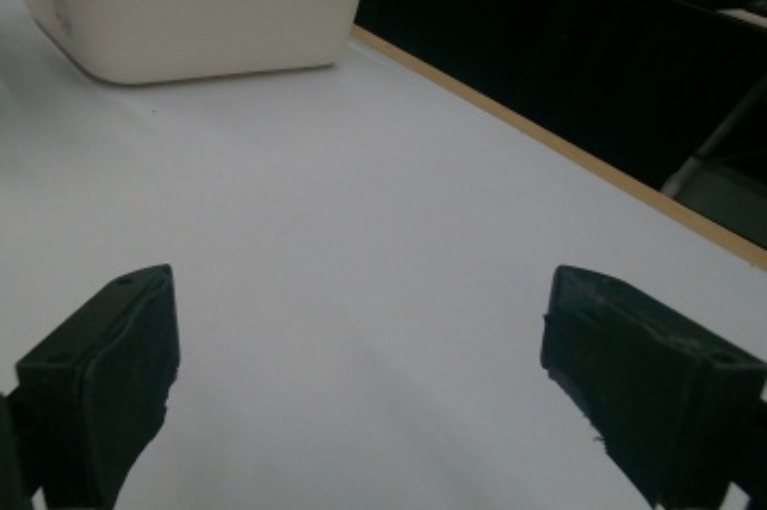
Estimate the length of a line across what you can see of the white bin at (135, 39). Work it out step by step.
Real size ≈ 23.4 cm
Edges: (55, 42), (344, 42)
Apparent size = 344 - 55 = 289 px
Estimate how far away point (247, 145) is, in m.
0.308
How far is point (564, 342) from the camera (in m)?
0.090
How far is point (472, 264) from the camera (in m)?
0.265
